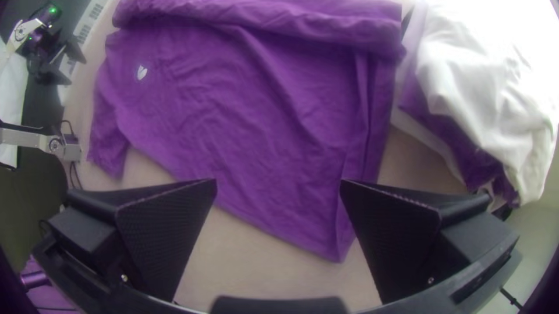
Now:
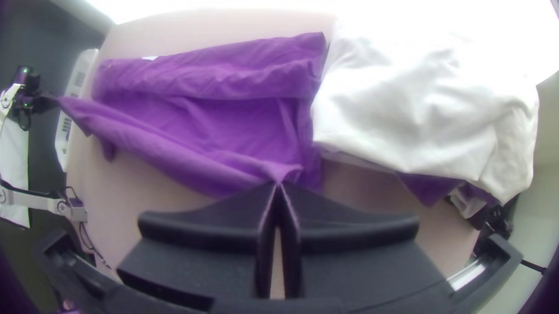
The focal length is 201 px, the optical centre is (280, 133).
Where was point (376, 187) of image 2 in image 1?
[425, 164]
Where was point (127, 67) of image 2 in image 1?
out of view
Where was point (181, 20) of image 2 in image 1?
out of view
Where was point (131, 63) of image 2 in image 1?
out of view
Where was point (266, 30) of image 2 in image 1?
out of view
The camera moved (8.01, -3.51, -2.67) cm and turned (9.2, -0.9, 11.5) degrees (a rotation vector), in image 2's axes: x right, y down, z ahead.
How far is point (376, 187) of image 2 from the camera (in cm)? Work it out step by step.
In image 1: (425, 164)
Lens distortion: too large to triangulate
Depth by eye ≈ 22.9 cm
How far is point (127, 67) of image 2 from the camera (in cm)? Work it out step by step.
In image 1: out of view, so can't triangulate
Depth by eye ≈ 33.0 cm
